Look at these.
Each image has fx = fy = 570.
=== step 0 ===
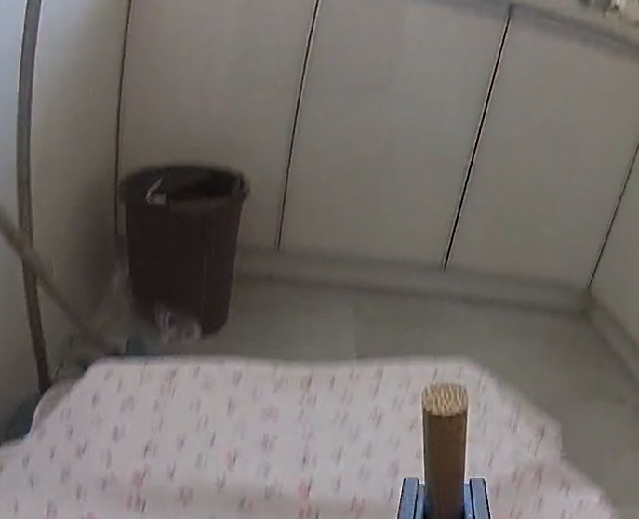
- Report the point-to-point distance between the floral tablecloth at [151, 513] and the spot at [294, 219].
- About 93.6cm.
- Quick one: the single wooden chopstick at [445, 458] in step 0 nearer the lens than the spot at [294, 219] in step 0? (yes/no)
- Yes.
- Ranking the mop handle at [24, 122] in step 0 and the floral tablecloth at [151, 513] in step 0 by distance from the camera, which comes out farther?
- The mop handle.
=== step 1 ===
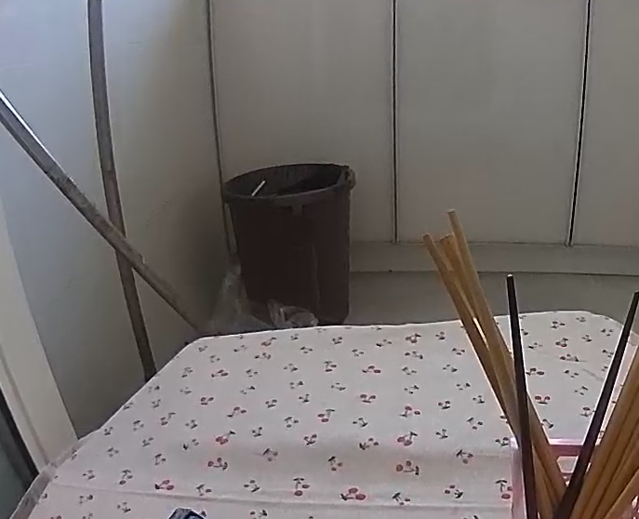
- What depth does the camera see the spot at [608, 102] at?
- About 109.7cm.
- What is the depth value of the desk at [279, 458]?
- About 43.2cm.
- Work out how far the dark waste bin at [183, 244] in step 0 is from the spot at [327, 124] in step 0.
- About 41.5cm.
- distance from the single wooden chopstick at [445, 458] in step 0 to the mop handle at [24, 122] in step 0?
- About 66.3cm.
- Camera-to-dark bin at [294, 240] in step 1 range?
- About 103.9cm.
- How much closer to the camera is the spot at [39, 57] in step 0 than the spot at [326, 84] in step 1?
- 41.5cm.
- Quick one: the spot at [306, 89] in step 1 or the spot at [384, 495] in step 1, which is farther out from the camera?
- The spot at [306, 89] in step 1.
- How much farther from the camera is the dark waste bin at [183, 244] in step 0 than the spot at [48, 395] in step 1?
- 52.9cm.
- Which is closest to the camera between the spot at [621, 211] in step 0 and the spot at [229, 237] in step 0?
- The spot at [229, 237] in step 0.
